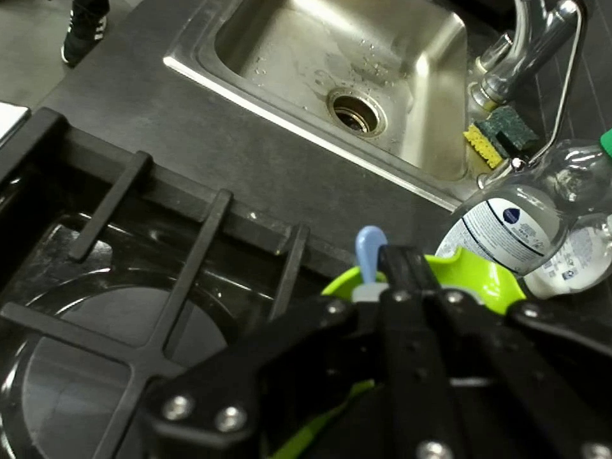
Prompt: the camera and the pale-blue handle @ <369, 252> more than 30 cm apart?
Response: no

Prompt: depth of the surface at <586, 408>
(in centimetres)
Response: around 7.7 cm

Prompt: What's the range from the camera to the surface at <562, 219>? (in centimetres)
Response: around 38.0 cm

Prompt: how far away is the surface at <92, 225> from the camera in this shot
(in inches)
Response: around 10.6 in

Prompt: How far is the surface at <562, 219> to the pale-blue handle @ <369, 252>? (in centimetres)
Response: around 27.6 cm

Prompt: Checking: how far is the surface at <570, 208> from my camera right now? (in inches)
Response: around 14.5 in

